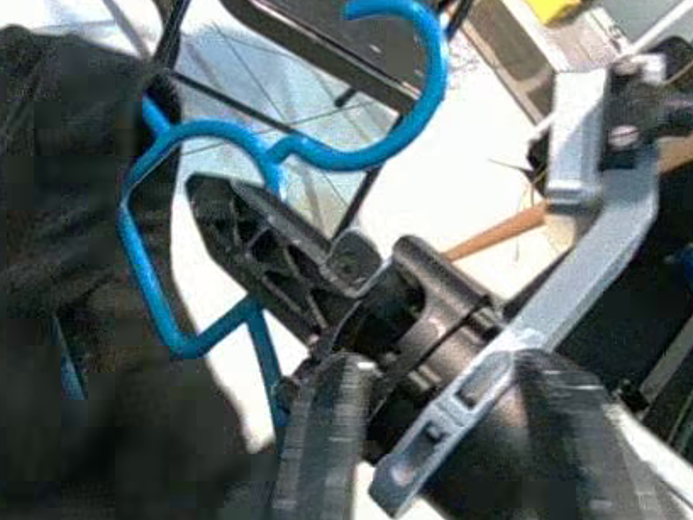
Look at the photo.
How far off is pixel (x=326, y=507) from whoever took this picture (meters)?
0.07 meters
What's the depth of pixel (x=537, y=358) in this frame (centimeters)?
11 centimeters
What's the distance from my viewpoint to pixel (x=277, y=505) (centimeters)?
7 centimeters
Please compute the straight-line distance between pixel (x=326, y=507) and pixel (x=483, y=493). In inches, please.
3 inches
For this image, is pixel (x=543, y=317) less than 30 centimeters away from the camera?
Yes
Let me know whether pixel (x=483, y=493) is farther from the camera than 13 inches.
No
